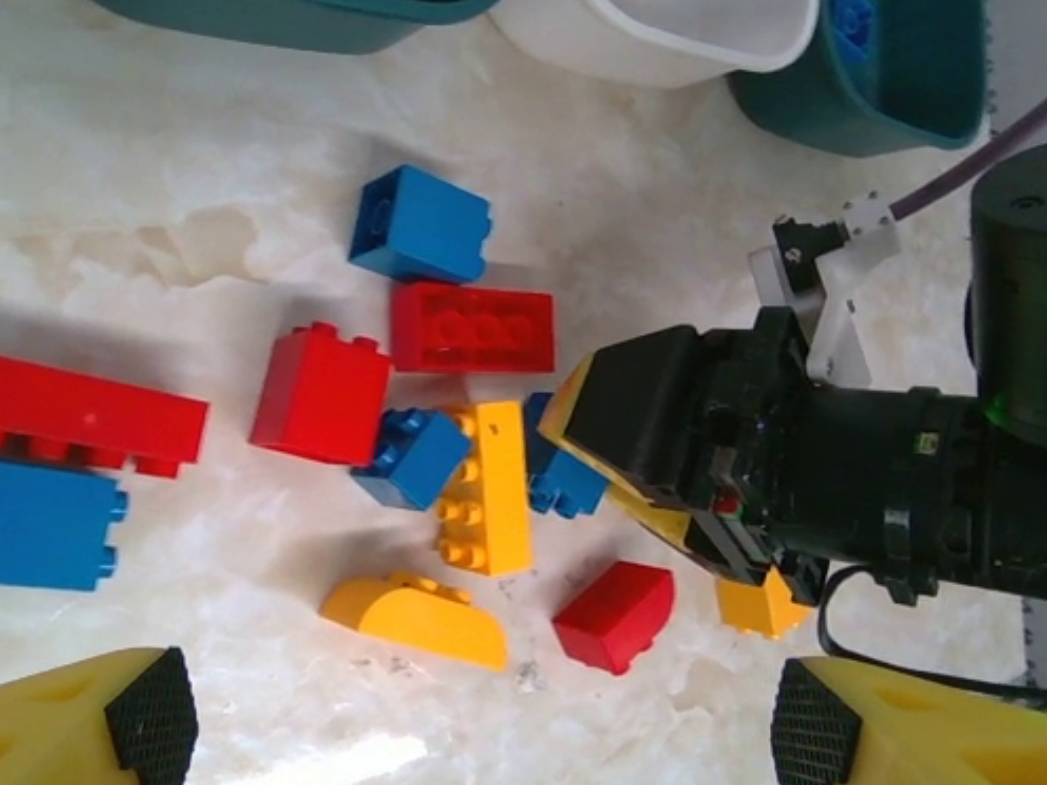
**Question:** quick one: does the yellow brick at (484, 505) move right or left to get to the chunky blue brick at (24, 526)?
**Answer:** left

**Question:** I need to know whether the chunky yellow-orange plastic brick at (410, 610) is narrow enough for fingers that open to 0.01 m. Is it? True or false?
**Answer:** false

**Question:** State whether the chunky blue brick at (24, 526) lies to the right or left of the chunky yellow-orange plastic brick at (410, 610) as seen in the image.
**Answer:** left

